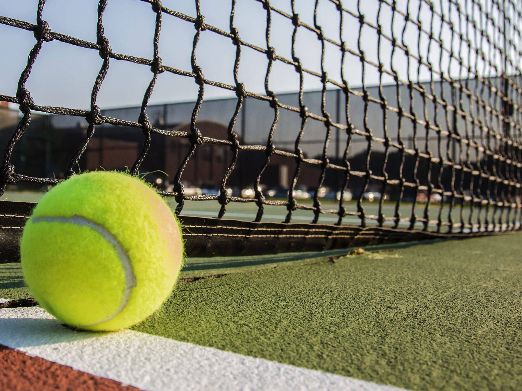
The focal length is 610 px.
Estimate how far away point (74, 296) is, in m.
0.243
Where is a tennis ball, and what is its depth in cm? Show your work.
Location: (100, 251)
Edge pixels: (29, 288), (173, 215)
Span in the image = √((173 - 29)² + (288 - 215)²) = 161 px
Physical span ≈ 6.6 cm
Distance from the camera = focal length · physical span / span in the image = 610 · 6.6 / 161 = 25.0 cm
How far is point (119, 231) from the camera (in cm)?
25.2
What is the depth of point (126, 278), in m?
0.249
